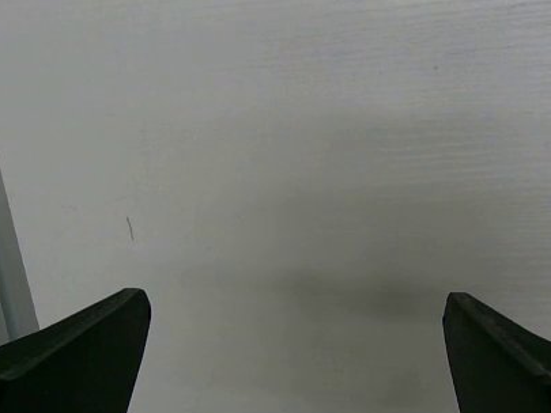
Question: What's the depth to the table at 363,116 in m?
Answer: 0.248

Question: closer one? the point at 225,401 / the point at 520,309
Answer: point at 520,309

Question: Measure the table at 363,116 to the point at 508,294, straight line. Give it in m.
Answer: 0.108

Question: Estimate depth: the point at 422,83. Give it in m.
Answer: 0.236

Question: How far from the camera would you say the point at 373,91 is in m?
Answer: 0.244

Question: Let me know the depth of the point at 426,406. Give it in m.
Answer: 0.272

